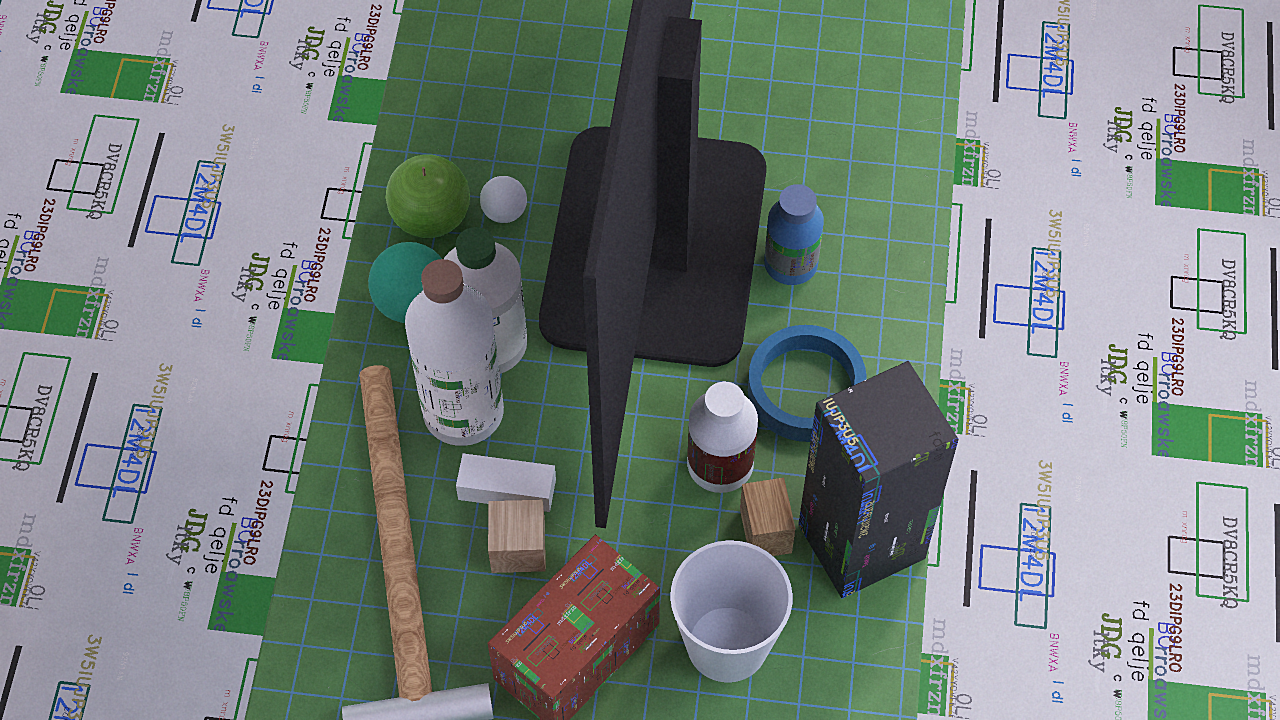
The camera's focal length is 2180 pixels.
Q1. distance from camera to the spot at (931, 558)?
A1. 2.65m

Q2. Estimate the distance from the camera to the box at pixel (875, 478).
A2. 1.51m

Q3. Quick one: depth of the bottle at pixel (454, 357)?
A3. 1.63m

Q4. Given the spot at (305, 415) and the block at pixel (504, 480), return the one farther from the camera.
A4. the spot at (305, 415)

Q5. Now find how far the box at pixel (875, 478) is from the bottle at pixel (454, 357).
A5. 0.33m

